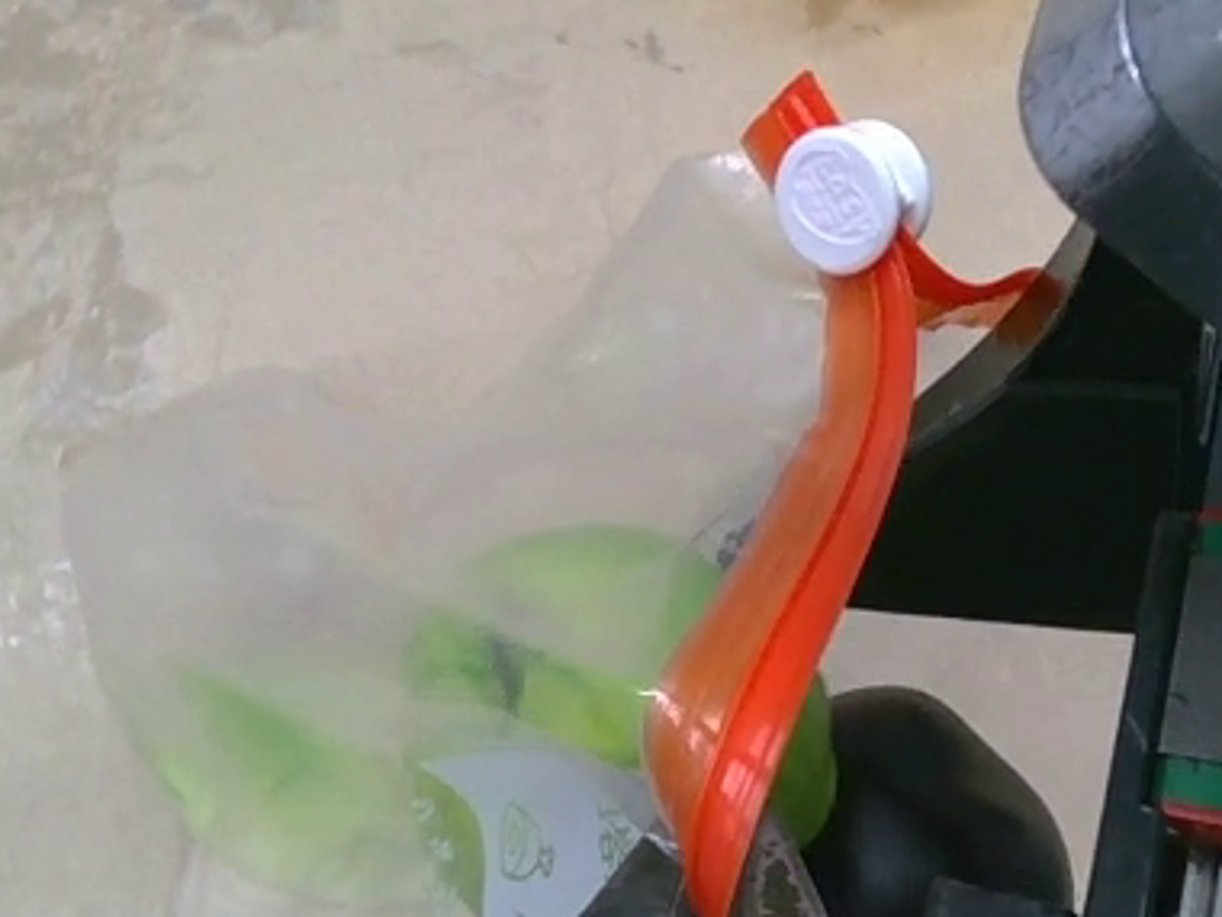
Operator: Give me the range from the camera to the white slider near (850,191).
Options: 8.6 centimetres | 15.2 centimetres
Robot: 15.2 centimetres
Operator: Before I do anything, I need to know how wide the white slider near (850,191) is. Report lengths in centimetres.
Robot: 1.7 centimetres
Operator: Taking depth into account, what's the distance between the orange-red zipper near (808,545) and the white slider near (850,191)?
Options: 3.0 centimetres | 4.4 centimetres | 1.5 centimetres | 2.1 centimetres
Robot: 4.4 centimetres
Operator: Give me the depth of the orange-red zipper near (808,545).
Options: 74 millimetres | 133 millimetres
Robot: 133 millimetres
